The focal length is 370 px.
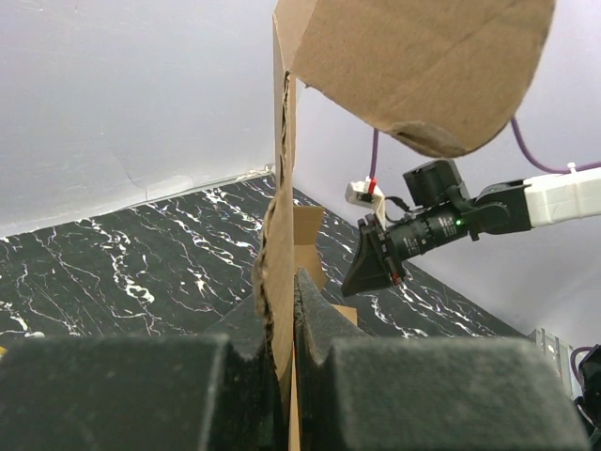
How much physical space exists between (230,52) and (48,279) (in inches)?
19.54

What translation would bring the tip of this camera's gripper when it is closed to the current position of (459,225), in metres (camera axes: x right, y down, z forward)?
(0.224, -0.021, 0.341)

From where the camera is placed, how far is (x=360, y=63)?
0.060 m

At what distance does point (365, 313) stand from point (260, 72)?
1.782 ft

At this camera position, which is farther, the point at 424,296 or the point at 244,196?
the point at 244,196

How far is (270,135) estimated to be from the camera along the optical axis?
957 millimetres

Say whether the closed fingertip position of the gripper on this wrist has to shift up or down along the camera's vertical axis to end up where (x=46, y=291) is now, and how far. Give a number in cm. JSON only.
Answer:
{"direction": "down", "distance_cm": 5.8}

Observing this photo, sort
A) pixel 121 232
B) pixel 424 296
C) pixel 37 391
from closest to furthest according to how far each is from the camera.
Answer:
pixel 37 391 < pixel 121 232 < pixel 424 296

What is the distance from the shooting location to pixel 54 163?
52.2 centimetres

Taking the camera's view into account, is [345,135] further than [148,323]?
Yes

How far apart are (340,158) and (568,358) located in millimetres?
645

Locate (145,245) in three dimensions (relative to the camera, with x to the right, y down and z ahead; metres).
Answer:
(-0.231, 0.028, 0.572)

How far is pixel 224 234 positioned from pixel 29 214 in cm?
29.8

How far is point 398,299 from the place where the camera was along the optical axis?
694mm

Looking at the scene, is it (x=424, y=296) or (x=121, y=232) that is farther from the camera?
(x=424, y=296)

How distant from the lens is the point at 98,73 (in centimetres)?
50.9

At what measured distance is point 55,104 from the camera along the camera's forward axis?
1.589 ft

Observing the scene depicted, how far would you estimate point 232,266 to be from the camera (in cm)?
60.5

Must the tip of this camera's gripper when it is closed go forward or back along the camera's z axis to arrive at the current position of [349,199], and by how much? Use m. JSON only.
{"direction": "forward", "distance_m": 0.377}

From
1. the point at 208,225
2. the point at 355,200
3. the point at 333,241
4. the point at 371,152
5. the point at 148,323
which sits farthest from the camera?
the point at 371,152

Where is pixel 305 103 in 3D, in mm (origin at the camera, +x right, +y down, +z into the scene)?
(31, -321, 952)

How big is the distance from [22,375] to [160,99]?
0.662 metres

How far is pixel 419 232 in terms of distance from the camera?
20.32 inches

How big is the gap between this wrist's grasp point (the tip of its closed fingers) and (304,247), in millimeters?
298

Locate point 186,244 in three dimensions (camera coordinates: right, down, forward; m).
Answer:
(-0.178, 0.028, 0.610)

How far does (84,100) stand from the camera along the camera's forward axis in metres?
0.512
